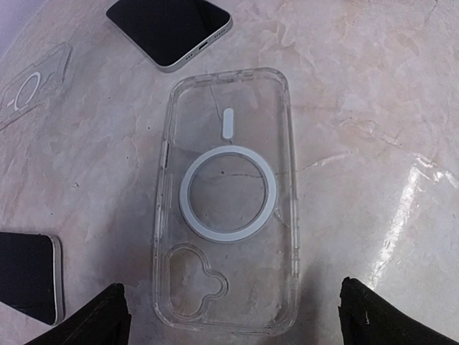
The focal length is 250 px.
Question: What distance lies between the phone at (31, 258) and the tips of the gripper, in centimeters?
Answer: Distance from the fingertips to the phone at (31, 258): 16.9 centimeters.

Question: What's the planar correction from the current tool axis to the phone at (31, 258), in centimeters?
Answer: Go 15.9 centimeters to the left and 3.9 centimeters down.

